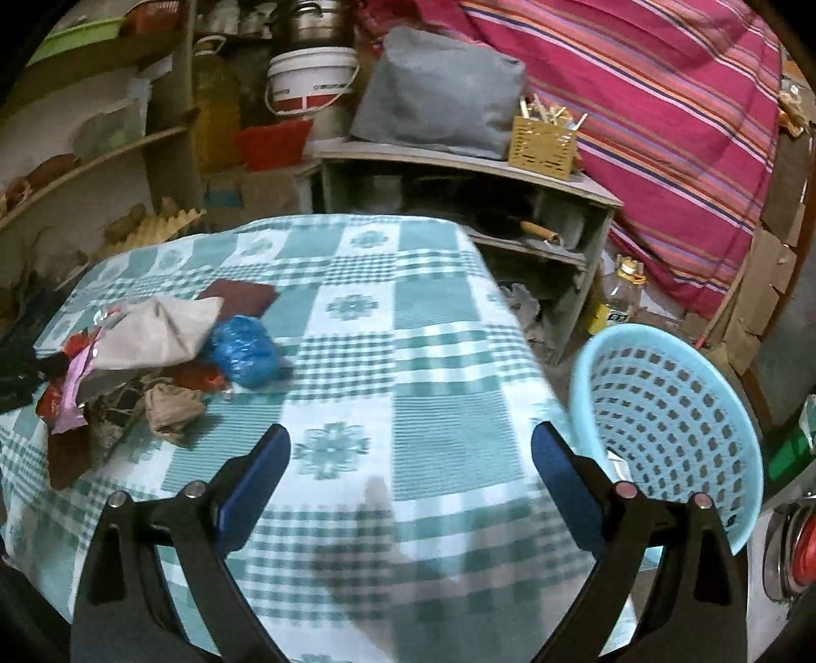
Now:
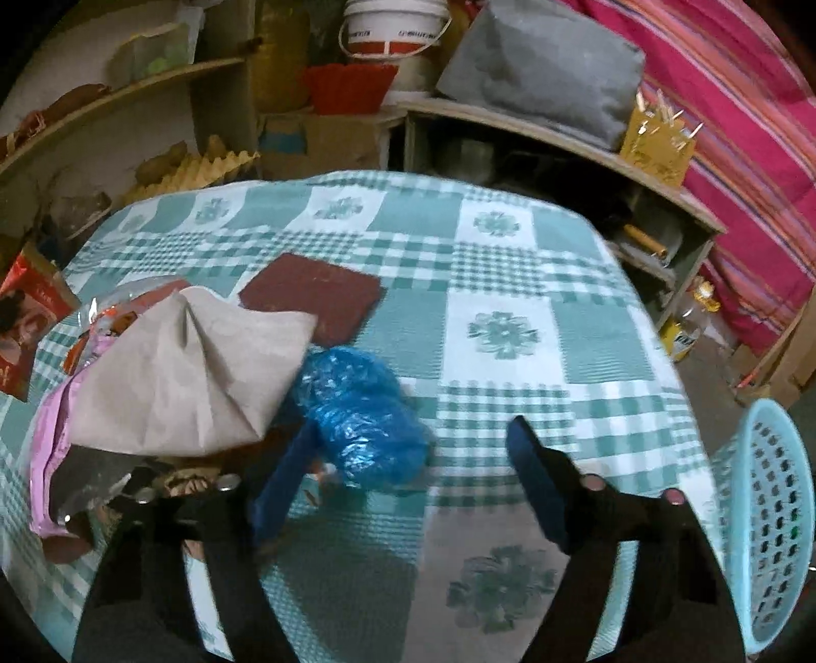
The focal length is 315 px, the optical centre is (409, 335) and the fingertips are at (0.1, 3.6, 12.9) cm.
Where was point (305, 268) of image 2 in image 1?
[229, 286]
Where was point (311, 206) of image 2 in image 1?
[239, 248]
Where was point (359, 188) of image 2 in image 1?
[271, 230]
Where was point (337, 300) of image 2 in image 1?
[247, 301]
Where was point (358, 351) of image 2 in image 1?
[247, 317]
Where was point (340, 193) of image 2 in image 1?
[257, 236]
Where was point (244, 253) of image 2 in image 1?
[193, 284]
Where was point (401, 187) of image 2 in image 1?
[301, 225]
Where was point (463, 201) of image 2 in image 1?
[346, 227]
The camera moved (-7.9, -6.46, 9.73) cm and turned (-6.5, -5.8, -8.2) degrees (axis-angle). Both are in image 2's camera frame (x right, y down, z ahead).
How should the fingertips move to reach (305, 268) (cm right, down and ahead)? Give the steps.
Match in image 1: (229, 286)
Lens distortion: too large to triangulate
Depth ≈ 20.9 cm
Right of the camera ≈ -7.2 cm
Down from the camera ≈ -4.7 cm
Offset = (right, down, depth) - fingertips = (-7.2, -4.7, 20.9) - (0.1, 3.6, 12.9) = (-7.3, -8.3, 8.0) cm
Would the fingertips close on that exact spot? no
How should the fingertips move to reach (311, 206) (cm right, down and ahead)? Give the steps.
Match in image 1: (239, 248)
Lens distortion: too large to triangulate
Depth ≈ 29.2 cm
Right of the camera ≈ -9.9 cm
Down from the camera ≈ -13.2 cm
Offset = (right, down, depth) - fingertips = (-9.9, -13.2, 29.2) - (0.1, 3.6, 12.9) = (-10.0, -16.8, 16.3) cm
Would the fingertips close on that exact spot? no
